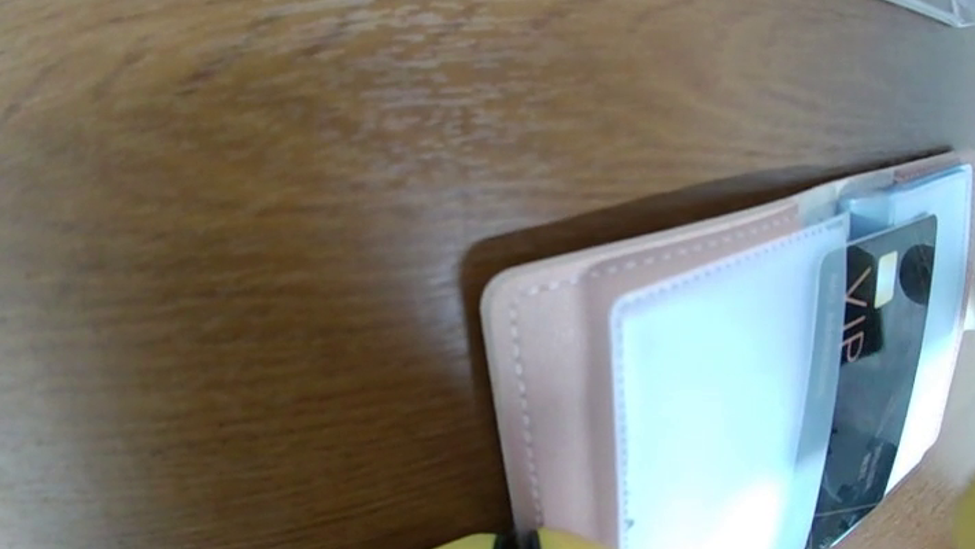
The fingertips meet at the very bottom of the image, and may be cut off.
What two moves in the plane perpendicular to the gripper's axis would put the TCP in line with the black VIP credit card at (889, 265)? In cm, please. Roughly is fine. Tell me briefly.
You'd move 8 cm right and 3 cm up.
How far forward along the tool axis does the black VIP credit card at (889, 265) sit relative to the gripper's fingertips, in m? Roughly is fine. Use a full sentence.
Depth-wise, along the approach, the black VIP credit card at (889, 265) lies in front of the fingers by 0.04 m.
